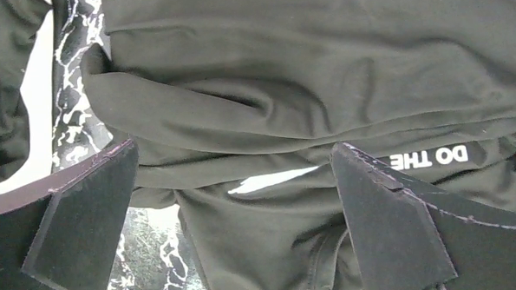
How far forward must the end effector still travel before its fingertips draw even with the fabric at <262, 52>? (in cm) About 14.3 centimetres
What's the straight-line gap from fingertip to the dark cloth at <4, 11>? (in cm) About 23.4 centimetres
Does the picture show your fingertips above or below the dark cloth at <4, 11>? Below
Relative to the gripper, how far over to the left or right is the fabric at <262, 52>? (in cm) Right 2.0 centimetres
